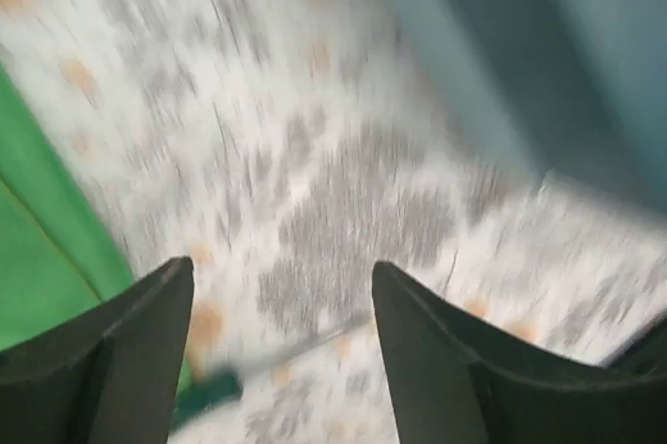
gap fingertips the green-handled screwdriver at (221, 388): 23 cm.
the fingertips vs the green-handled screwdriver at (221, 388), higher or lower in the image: Higher.
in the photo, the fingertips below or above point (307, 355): Above.
